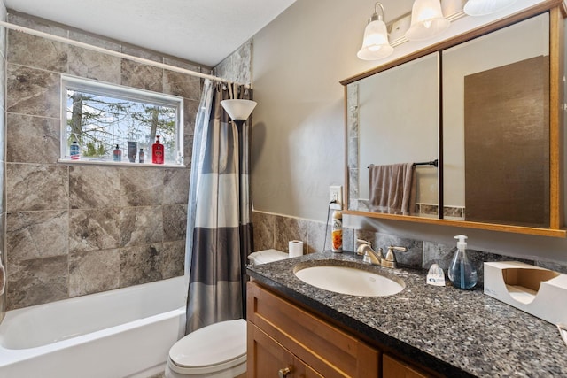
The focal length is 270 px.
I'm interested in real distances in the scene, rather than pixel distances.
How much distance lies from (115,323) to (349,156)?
2260 millimetres

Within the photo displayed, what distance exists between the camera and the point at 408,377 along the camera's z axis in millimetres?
565

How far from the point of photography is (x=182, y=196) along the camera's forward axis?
2561 mm

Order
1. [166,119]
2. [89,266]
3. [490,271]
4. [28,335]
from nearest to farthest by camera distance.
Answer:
[490,271] → [28,335] → [89,266] → [166,119]

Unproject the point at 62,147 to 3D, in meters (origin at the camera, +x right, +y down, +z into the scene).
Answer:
(-1.69, -0.32, 2.03)

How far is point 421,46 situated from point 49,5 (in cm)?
239

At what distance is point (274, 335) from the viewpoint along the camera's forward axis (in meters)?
0.94

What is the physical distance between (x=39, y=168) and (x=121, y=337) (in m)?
1.36

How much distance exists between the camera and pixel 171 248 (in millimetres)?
2506

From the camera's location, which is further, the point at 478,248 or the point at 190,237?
the point at 190,237

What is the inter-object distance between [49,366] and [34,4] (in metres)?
2.27

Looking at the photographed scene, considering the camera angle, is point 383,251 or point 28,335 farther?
point 28,335

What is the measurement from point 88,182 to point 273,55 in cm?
175

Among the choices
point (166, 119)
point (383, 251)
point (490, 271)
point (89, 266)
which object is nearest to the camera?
point (490, 271)

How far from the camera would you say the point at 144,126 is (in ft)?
8.10

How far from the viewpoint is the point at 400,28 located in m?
1.18

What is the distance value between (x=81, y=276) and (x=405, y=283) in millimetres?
2346

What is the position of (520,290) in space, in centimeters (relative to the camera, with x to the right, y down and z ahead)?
(67, 29, 76)

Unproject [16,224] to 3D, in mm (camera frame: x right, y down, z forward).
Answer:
(-1862, 247, 1854)

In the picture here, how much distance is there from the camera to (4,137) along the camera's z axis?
5.86 ft

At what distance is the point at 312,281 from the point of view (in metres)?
1.13

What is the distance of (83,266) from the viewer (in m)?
2.09
